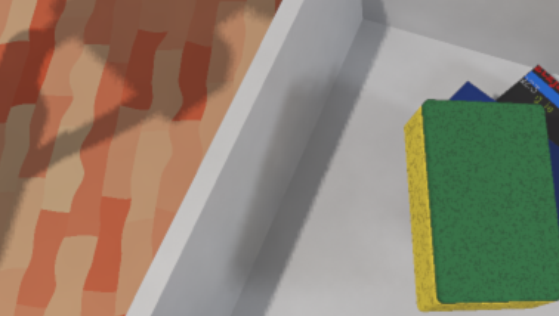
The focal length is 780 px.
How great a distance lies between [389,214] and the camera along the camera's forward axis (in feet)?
1.609

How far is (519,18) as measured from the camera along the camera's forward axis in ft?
1.588

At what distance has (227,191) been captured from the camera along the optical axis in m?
0.406

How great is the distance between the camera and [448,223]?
37.1 cm
